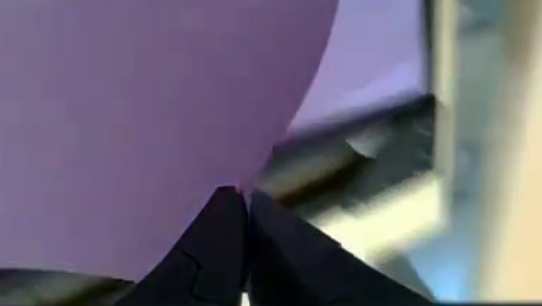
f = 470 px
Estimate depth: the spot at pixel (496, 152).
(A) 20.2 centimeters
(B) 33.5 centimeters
B

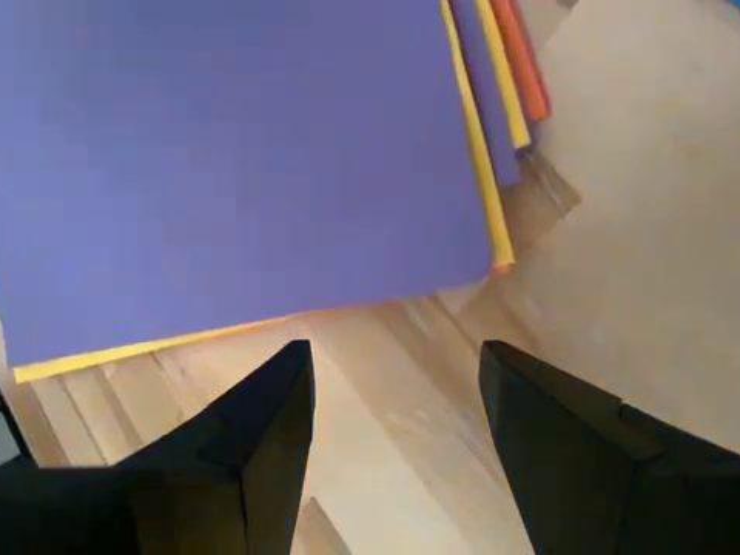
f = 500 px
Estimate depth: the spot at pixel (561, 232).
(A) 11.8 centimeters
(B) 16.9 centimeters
A

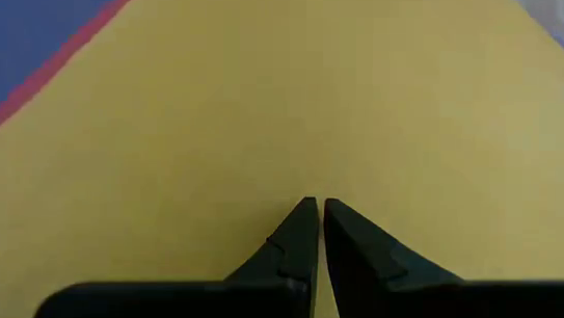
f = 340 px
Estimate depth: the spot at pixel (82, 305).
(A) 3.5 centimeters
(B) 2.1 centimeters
A

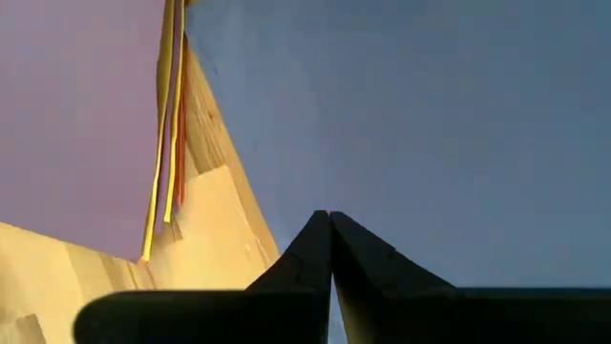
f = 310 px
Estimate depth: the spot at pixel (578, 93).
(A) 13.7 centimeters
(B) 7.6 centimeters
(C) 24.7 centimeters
A

